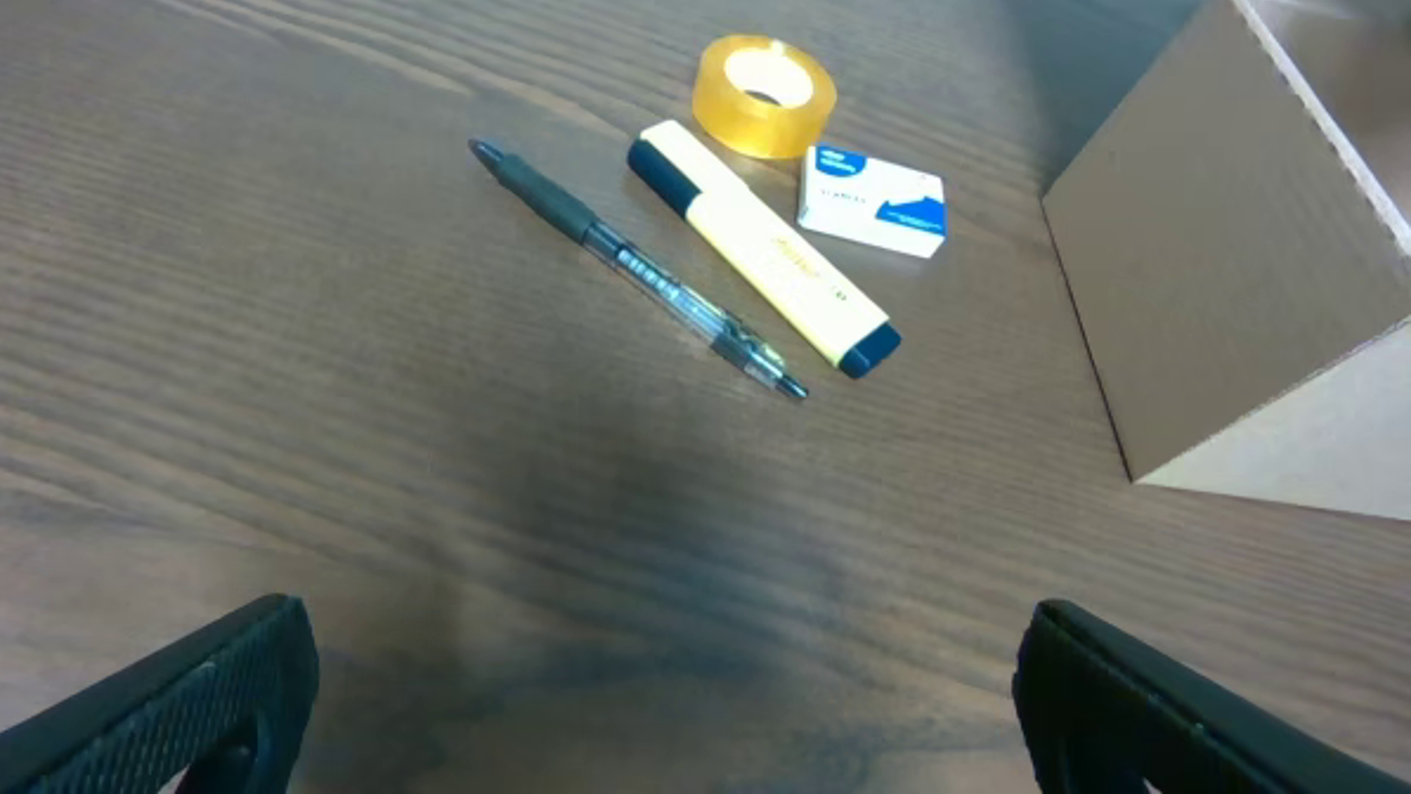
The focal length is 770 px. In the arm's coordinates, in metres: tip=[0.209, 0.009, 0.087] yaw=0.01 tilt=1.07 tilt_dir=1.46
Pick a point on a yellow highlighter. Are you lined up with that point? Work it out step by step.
Yellow highlighter: at (783, 265)
Where the gripper would land if lowered straight down: (564, 756)
Error right in the picture: about 0.059 m
Error up in the picture: about 0.146 m
Picture right, in the arm's axes = (cos(yaw), sin(yaw)) = (cos(0.01), sin(0.01)) = (1.000, 0.010)
Picture up, in the arm's axes = (-sin(yaw), cos(yaw)) = (-0.010, 1.000)
Move = error right * picture right + error up * picture up = 0.059 * (1.000, 0.010) + 0.146 * (-0.010, 1.000) = (0.058, 0.147) m
Target = tip + move = (0.209, 0.009) + (0.058, 0.147) = (0.267, 0.156) m
Distance to move = sqrt(0.058^2 + 0.147^2) = 0.158 m
Lined up (within 0.02 m)? 0.158 >= 0.02, so no
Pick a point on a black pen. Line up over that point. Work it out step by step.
Black pen: at (563, 211)
Where the gripper would land if lowered straight down: (564, 756)
Error right in the picture: about -0.013 m
Error up in the picture: about 0.161 m
Picture right, in the arm's axes = (cos(yaw), sin(yaw)) = (cos(0.01), sin(0.01)) = (1.000, 0.010)
Picture up, in the arm's axes = (-sin(yaw), cos(yaw)) = (-0.010, 1.000)
Move = error right * picture right + error up * picture up = -0.013 * (1.000, 0.010) + 0.161 * (-0.010, 1.000) = (-0.015, 0.161) m
Target = tip + move = (0.209, 0.009) + (-0.015, 0.161) = (0.194, 0.170) m
Distance to move = sqrt((-0.015)^2 + 0.161^2) = 0.162 m
Lined up to begin with (within 0.02 m)? 0.162 >= 0.02, so no
